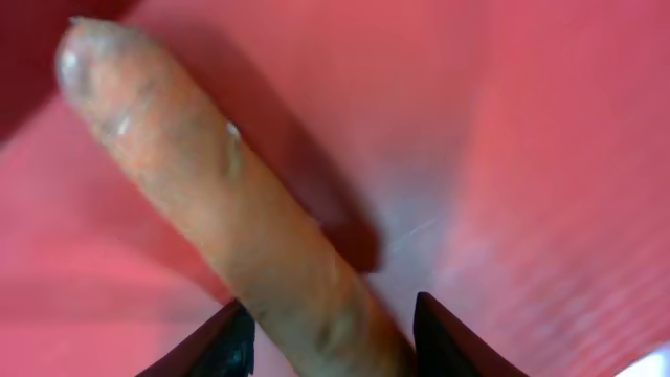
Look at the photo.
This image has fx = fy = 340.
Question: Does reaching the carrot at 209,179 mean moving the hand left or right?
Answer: Hmm, left.

